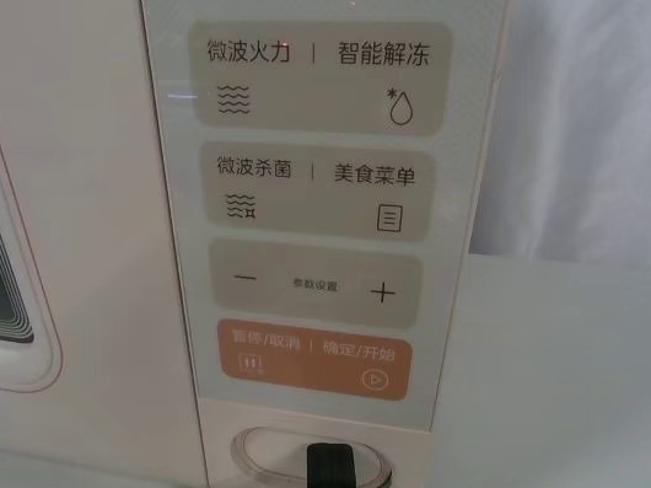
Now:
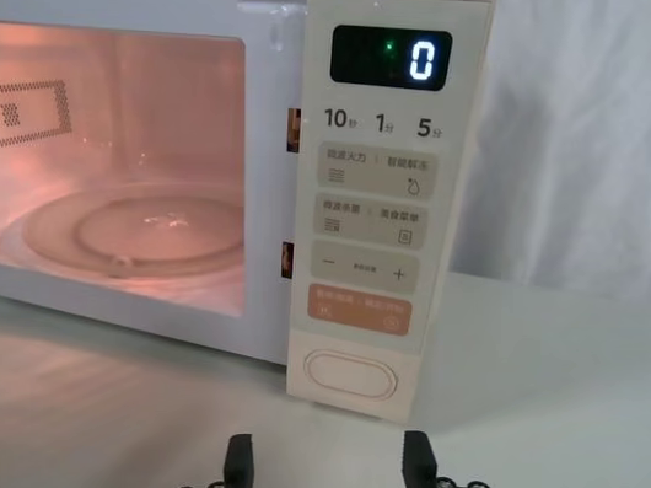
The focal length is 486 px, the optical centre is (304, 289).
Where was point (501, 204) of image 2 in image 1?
[497, 158]
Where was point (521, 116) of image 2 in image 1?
[517, 38]
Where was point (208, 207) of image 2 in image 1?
hidden
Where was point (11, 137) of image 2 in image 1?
out of view
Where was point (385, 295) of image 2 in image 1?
[359, 332]
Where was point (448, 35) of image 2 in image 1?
out of view
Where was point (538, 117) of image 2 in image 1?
[539, 38]
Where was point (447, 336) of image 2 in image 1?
[451, 346]
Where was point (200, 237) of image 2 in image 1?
hidden
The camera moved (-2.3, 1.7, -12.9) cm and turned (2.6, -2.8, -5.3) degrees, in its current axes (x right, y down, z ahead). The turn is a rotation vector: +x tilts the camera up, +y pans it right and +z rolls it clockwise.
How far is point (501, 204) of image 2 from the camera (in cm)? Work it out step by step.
In image 1: (497, 158)
Lens distortion: small
With the camera's turn undone = (497, 158) rotated by (-2.6, 2.8, 5.3) degrees = (533, 198)
Disparity in x = 533 - 501 = 32 px
Pixels from centre = 533 - 304 = 229 px
Depth = (focal length × move right - pixels from centre × move ahead) / disparity = (486 × (-2.3) - 229 × (-12.9)) / 32 = (-1117.8 - (-2954.1)) / 32 = 1836.3 / 32 = 57.4 cm
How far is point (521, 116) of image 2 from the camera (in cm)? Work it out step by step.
In image 1: (517, 38)
Lens distortion: small
With the camera's turn undone = (517, 38) rotated by (-2.6, 2.8, 5.3) degrees = (563, 81)
Disparity in x = 563 - 521 = 42 px
Pixels from centre = 563 - 304 = 259 px
Depth = (focal length × move right - pixels from centre × move ahead) / disparity = (486 × (-2.3) - 259 × (-12.9)) / 42 = (-1117.8 - (-3341.1)) / 42 = 2223.3 / 42 = 52.9 cm
